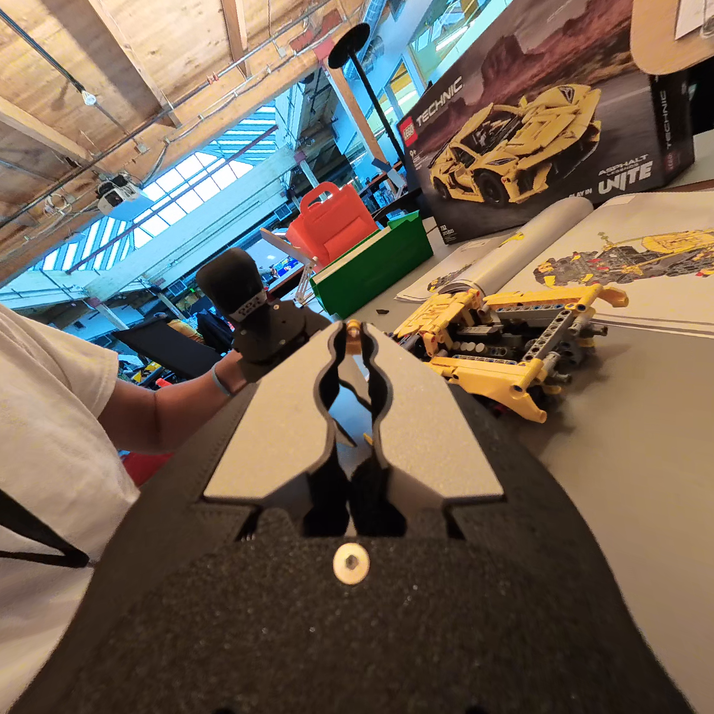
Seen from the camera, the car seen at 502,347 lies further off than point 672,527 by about 0.10 metres.
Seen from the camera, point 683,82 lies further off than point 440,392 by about 0.23 metres.
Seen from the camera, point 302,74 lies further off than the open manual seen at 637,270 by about 4.31 metres.
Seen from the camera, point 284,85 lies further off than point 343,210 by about 3.36 metres.
